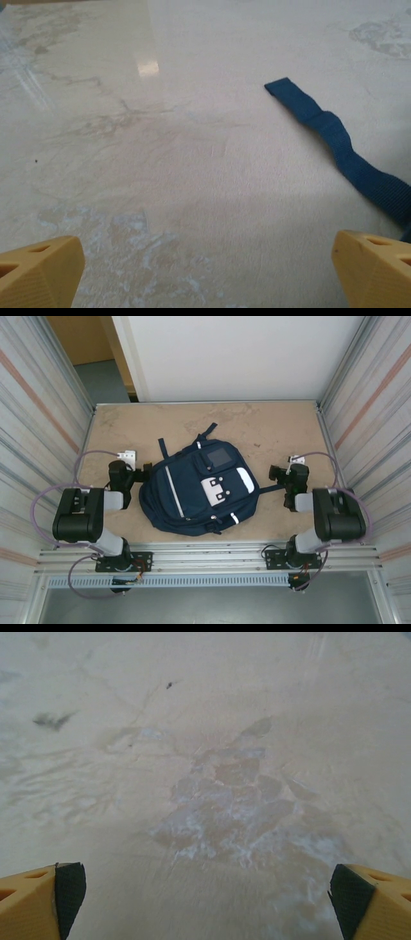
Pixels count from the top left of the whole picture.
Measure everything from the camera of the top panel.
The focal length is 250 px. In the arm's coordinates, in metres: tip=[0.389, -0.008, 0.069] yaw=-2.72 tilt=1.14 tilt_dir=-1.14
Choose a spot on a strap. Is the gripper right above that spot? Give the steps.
Strap: at (340, 144)
Spot straight below the gripper: (210, 282)
Offset right in the image: about 0.098 m
Offset up in the image: about 0.093 m
Image right, in the arm's axes = (cos(yaw), sin(yaw)) = (cos(-2.72), sin(-2.72)) = (-0.912, -0.409)
Image up, in the arm's axes = (-sin(yaw), cos(yaw)) = (0.409, -0.912)
Move = offset right * image right + offset up * image up = 0.098 * (-0.912, -0.409) + 0.093 * (0.409, -0.912) = (-0.051, -0.125) m
New position = tip + move = (0.389, -0.008) + (-0.051, -0.125) = (0.338, -0.133) m
Distance to move = sqrt((-0.051)^2 + (-0.125)^2) = 0.135 m
Lined up (within 0.02 m)? 0.135 >= 0.02, so no
